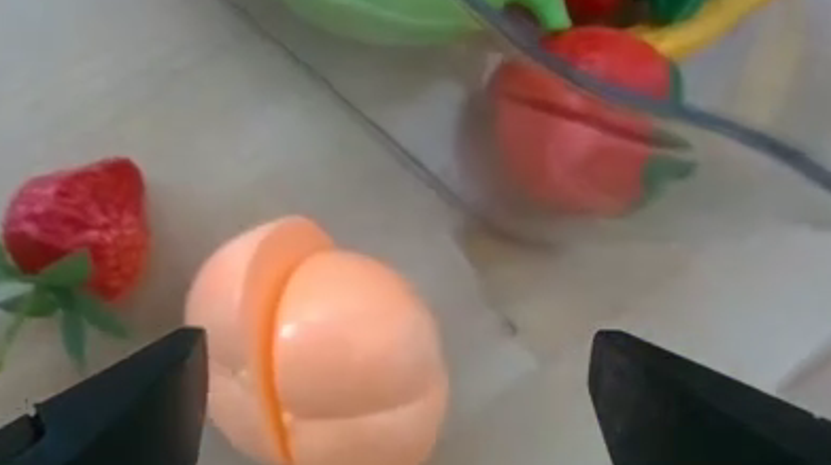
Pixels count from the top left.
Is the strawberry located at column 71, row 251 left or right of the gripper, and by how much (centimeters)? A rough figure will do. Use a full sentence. Measured left/right from the fingertips, the strawberry located at column 71, row 251 sits 7 cm left.
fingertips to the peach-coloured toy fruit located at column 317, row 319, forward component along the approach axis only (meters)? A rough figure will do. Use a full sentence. The approach-axis offset between the TCP and the peach-coloured toy fruit located at column 317, row 319 is 0.03 m.
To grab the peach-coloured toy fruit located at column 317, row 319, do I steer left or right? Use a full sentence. Relative to my fingers, the peach-coloured toy fruit located at column 317, row 319 is on my left.
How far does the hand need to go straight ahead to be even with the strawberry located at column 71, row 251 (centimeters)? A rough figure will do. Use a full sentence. The approach depth from the fingertips to the strawberry located at column 71, row 251 is about 4 cm.
